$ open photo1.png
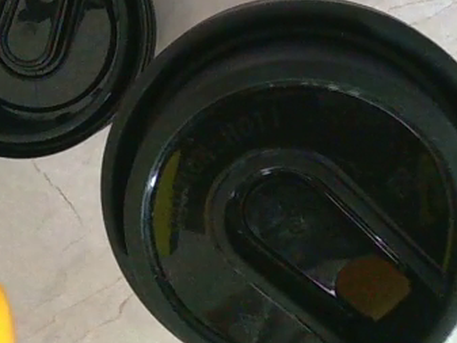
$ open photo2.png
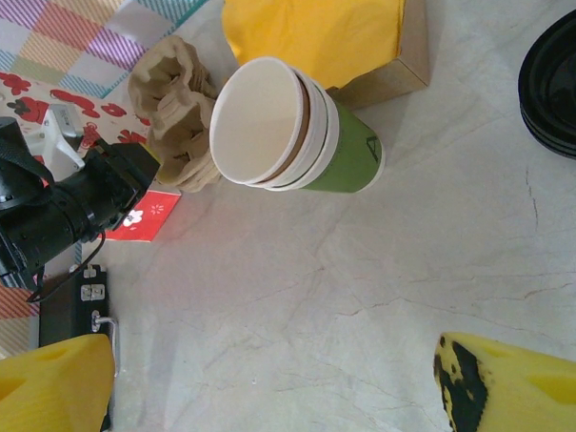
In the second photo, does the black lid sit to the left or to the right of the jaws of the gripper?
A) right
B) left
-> A)
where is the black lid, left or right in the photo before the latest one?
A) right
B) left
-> B)
